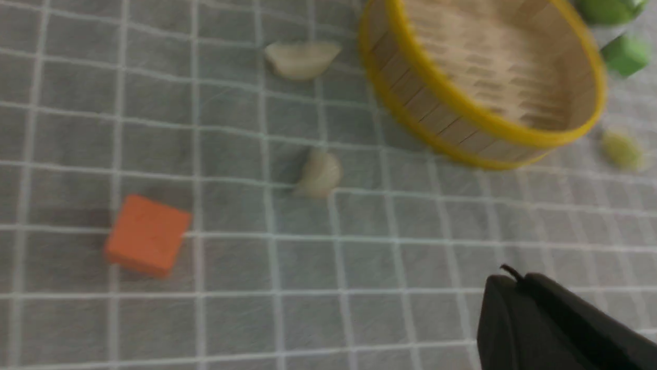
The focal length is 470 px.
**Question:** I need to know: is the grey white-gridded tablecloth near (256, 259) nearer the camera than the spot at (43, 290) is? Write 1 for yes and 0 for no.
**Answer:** 0

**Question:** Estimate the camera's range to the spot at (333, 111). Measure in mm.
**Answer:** It's roughly 390 millimeters from the lens.

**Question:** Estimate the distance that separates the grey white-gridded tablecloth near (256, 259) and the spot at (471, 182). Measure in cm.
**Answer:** Somewhere around 20.9 centimeters.

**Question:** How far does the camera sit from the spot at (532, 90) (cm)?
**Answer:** The camera is 45.0 centimeters from the spot at (532, 90).

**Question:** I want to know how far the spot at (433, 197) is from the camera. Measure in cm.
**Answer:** About 39.6 centimeters.

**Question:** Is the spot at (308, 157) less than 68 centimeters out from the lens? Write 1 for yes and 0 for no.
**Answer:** 1

